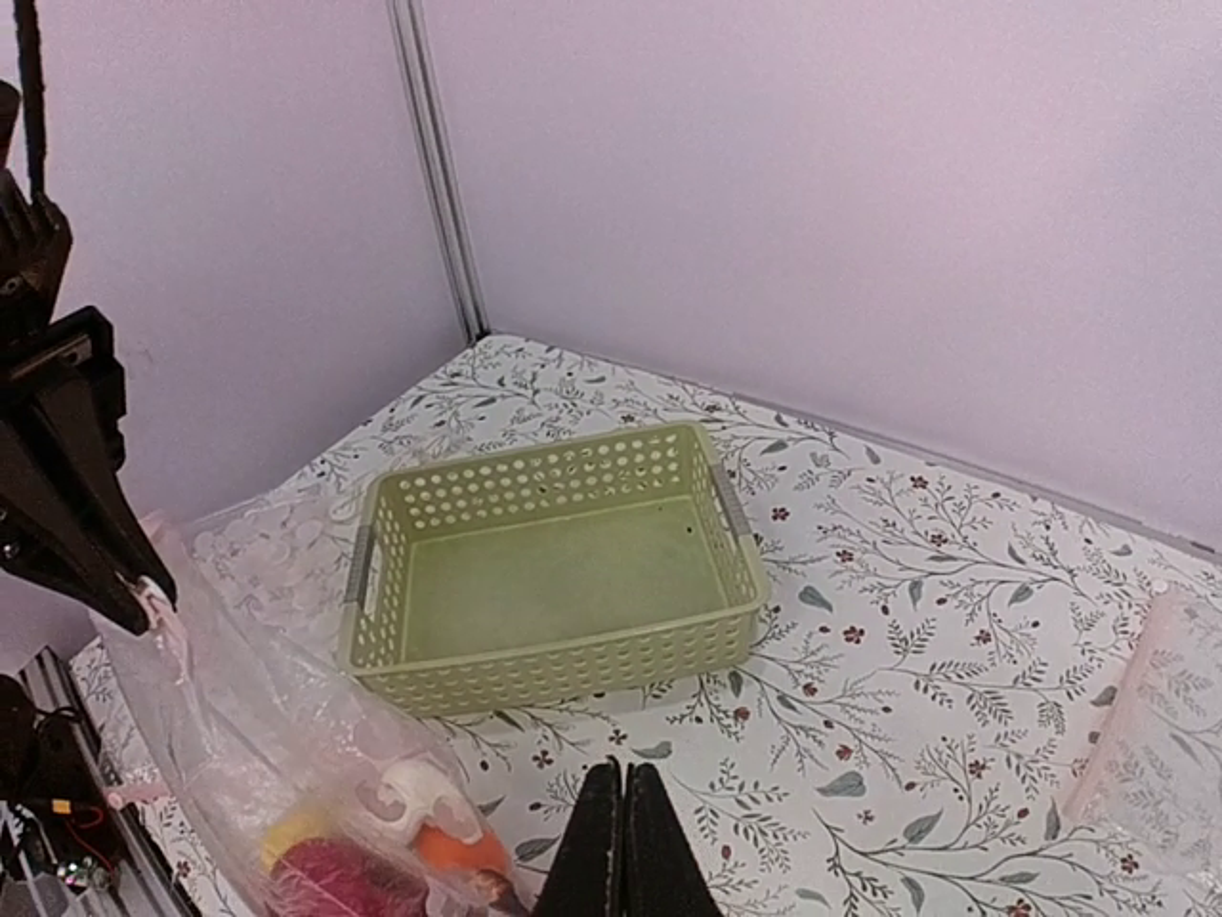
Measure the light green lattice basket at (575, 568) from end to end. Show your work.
Actual size ≈ 29.6 cm
Endpoints: (345, 607), (752, 537)
Size in pixels = √((752 − 345)² + (607 − 537)²) = 413 px
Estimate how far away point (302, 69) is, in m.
0.60
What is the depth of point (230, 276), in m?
0.62
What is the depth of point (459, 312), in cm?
93.1
